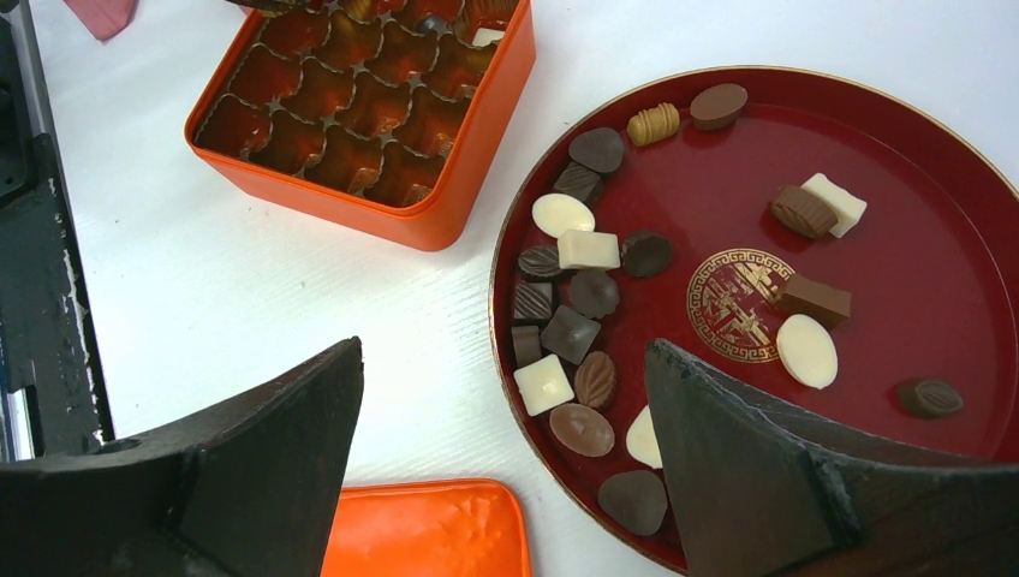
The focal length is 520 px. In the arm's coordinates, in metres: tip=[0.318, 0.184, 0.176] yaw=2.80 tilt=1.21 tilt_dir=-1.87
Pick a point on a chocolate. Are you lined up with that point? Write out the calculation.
Chocolate: at (582, 429)
Spot straight below the gripper: (532, 403)
Offset right in the picture ≈ 0.027 m
Offset up in the picture ≈ -0.014 m
Picture right, in the arm's axes = (cos(yaw), sin(yaw)) = (cos(2.80), sin(2.80)) = (-0.942, 0.335)
Picture up, in the arm's axes = (-sin(yaw), cos(yaw)) = (-0.335, -0.942)
Move = offset right · picture right + offset up · picture up = 0.027 · (-0.942, 0.335) + (-0.014) · (-0.335, -0.942) = (-0.021, 0.022) m
New position = tip + move = (0.318, 0.184) + (-0.021, 0.022) = (0.297, 0.206) m
Distance to move = √((-0.021)² + 0.022²) = 0.030 m
Lined up (within 0.02 m)? 0.030 ≥ 0.02, so no
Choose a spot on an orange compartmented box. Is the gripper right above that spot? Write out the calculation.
Orange compartmented box: at (351, 113)
Spot straight below the gripper: (532, 403)
Offset right in the picture ≈ -0.117 m
Offset up in the picture ≈ 0.189 m
Picture right, in the arm's axes = (cos(yaw), sin(yaw)) = (cos(2.80), sin(2.80)) = (-0.942, 0.335)
Picture up, in the arm's axes = (-sin(yaw), cos(yaw)) = (-0.335, -0.942)
Move = offset right · picture right + offset up · picture up = -0.117 · (-0.942, 0.335) + 0.189 · (-0.335, -0.942) = (0.047, -0.217) m
New position = tip + move = (0.318, 0.184) + (0.047, -0.217) = (0.365, -0.033) m
Distance to move = √(0.047² + (-0.217)²) = 0.222 m
Lined up (within 0.02 m)? 0.222 ≥ 0.02, so no
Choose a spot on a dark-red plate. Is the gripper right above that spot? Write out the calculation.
Dark-red plate: at (924, 261)
Spot straight below the gripper: (532, 403)
Offset right in the picture ≈ 0.229 m
Offset up in the picture ≈ 0.080 m
Picture right, in the arm's axes = (cos(yaw), sin(yaw)) = (cos(2.80), sin(2.80)) = (-0.942, 0.335)
Picture up, in the arm's axes = (-sin(yaw), cos(yaw)) = (-0.335, -0.942)
Move = offset right · picture right + offset up · picture up = 0.229 · (-0.942, 0.335) + 0.080 · (-0.335, -0.942) = (-0.243, 0.001) m
New position = tip + move = (0.318, 0.184) + (-0.243, 0.001) = (0.075, 0.185) m
Distance to move = √((-0.243)² + 0.001²) = 0.243 m
Lined up (within 0.02 m)? 0.243 ≥ 0.02, so no
